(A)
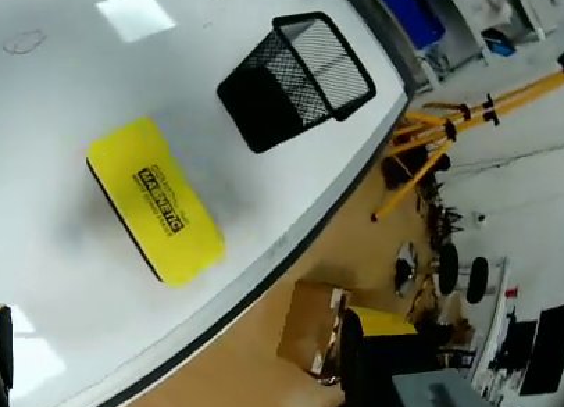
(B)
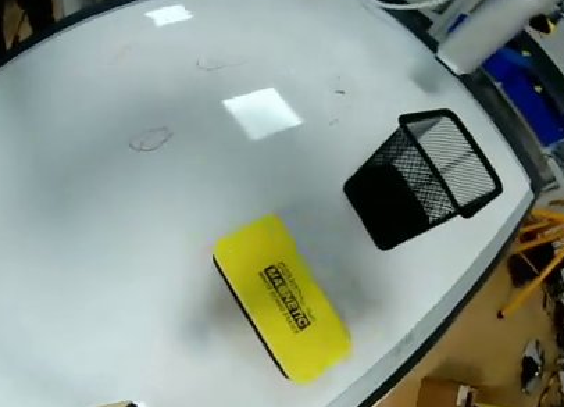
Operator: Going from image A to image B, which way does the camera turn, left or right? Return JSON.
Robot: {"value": "left"}
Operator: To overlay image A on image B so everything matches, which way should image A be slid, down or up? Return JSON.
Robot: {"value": "down"}
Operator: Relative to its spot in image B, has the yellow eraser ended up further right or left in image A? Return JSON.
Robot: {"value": "left"}
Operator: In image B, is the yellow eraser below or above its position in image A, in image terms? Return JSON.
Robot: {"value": "below"}
